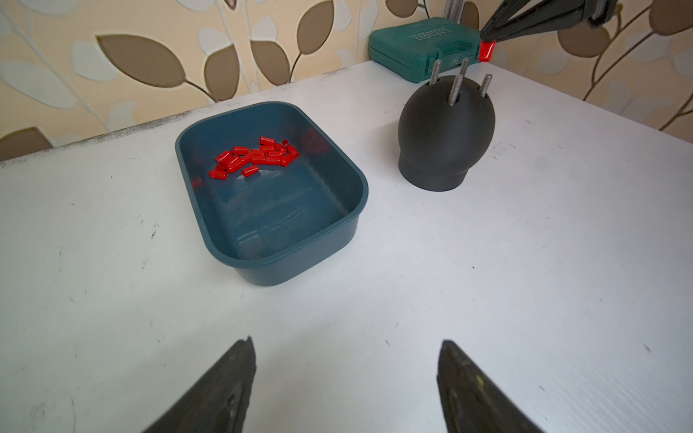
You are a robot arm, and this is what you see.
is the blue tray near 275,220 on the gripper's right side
No
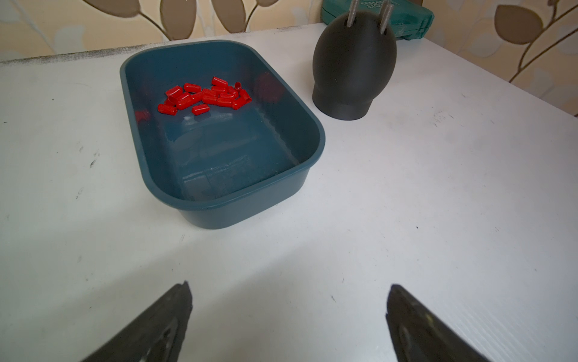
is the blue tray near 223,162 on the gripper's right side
No
